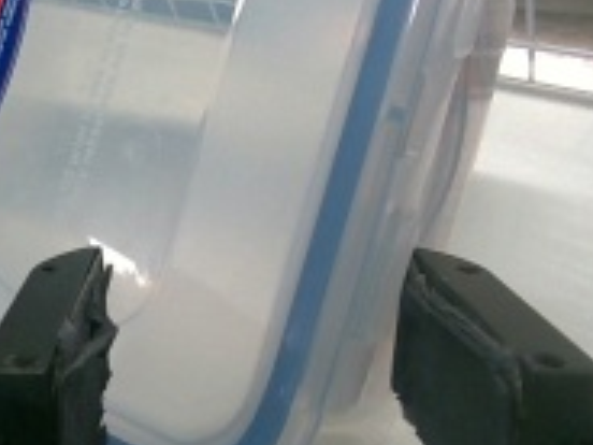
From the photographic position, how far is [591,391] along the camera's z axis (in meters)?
0.073

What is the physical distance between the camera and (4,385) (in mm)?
64

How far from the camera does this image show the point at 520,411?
72 mm

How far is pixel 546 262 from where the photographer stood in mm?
409

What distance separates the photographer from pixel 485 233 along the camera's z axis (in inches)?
17.06
